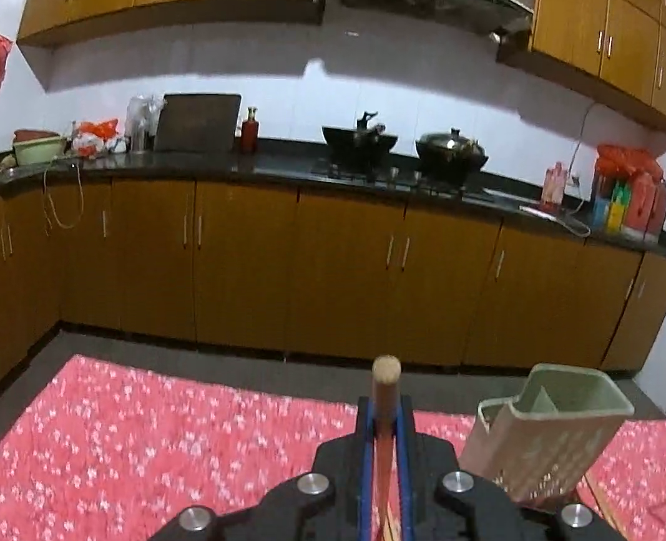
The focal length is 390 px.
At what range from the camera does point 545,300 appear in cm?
146.3

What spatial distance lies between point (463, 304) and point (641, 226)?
113.8 cm

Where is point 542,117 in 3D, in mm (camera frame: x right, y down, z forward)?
(1080, -861, 1726)

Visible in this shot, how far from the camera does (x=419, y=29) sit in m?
1.610

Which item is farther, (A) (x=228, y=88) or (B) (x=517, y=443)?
(A) (x=228, y=88)

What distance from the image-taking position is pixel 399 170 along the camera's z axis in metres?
1.590

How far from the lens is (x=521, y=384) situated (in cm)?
158.4

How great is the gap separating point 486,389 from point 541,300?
0.464m

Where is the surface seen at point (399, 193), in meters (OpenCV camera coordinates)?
(0.229, -0.275, 1.333)

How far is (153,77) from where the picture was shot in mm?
1688

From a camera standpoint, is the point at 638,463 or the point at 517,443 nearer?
the point at 517,443

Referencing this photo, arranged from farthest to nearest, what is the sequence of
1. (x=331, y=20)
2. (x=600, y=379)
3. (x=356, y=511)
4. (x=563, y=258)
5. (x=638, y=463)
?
(x=331, y=20), (x=563, y=258), (x=638, y=463), (x=600, y=379), (x=356, y=511)

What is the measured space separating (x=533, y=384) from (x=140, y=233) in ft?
4.781

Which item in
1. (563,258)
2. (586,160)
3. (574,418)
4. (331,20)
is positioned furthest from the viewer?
(586,160)

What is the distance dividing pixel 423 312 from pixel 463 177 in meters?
0.610

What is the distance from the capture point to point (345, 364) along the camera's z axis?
1627mm

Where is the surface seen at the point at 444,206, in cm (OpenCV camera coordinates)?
(39.9, -24.0, 134.1)

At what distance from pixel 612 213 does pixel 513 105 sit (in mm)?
795

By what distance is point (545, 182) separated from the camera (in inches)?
69.83

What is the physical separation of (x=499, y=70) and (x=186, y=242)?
5.556ft

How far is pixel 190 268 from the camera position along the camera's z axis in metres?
1.432

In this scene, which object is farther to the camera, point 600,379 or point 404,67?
point 404,67

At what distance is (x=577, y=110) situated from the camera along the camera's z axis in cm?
169.6
